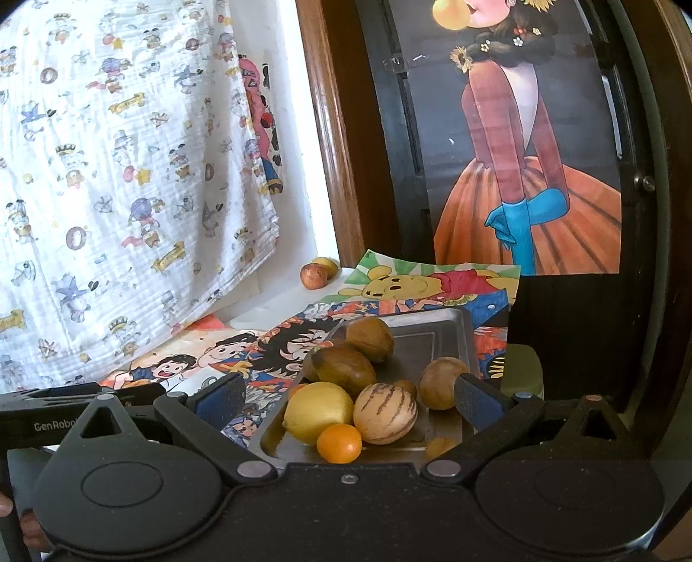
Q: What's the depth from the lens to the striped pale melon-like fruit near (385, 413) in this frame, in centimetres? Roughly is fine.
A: 24 cm.
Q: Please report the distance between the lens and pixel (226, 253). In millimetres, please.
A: 587 mm.
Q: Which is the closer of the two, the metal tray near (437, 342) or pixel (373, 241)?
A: The metal tray near (437, 342).
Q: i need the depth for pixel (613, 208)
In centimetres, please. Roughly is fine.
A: 66 cm.
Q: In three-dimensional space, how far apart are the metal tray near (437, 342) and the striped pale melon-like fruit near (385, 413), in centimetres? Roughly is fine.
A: 18 cm.
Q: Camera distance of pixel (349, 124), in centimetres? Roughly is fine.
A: 72 cm.
